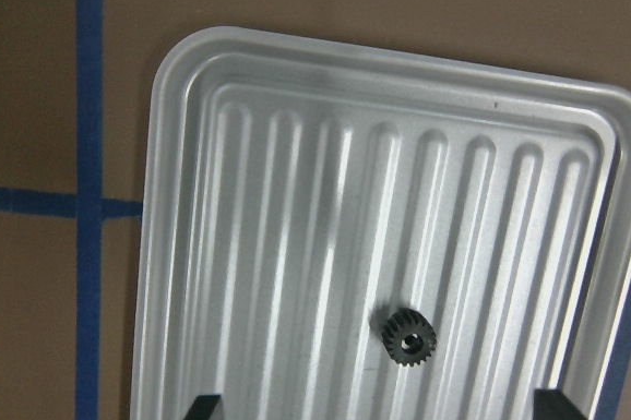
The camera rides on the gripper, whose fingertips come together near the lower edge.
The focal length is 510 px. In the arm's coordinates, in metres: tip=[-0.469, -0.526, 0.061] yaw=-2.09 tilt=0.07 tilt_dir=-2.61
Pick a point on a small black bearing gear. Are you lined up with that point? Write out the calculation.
Small black bearing gear: at (408, 337)
Where the gripper would land: (356, 332)
Error right in the image ≈ 0.021 m
Error up in the image ≈ -0.001 m
Image right, in the arm's axes = (cos(yaw), sin(yaw)) = (cos(-2.09), sin(-2.09)) = (-0.496, -0.868)
Image up, in the arm's axes = (-sin(yaw), cos(yaw)) = (0.868, -0.496)
Move = error right * image right + error up * image up = 0.021 * (-0.496, -0.868) + (-0.001) * (0.868, -0.496) = (-0.011, -0.018) m
Target = tip + move = (-0.469, -0.526) + (-0.011, -0.018) = (-0.480, -0.544) m
Length of the move = sqrt((-0.011)^2 + (-0.018)^2) = 0.021 m
Lined up (within 0.02 m)? 0.021 >= 0.02, so no
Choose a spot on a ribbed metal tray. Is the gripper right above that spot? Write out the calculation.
Ribbed metal tray: at (336, 184)
Where the gripper would land: (356, 332)
Error right in the image ≈ -0.008 m
Error up in the image ≈ 0.064 m
Image right, in the arm's axes = (cos(yaw), sin(yaw)) = (cos(-2.09), sin(-2.09)) = (-0.496, -0.868)
Image up, in the arm's axes = (-sin(yaw), cos(yaw)) = (0.868, -0.496)
Move = error right * image right + error up * image up = -0.008 * (-0.496, -0.868) + 0.064 * (0.868, -0.496) = (0.060, -0.025) m
Target = tip + move = (-0.469, -0.526) + (0.060, -0.025) = (-0.409, -0.551) m
Length of the move = sqrt(0.060^2 + (-0.025)^2) = 0.065 m
Lined up (within 0.02 m)? 0.065 >= 0.02, so no
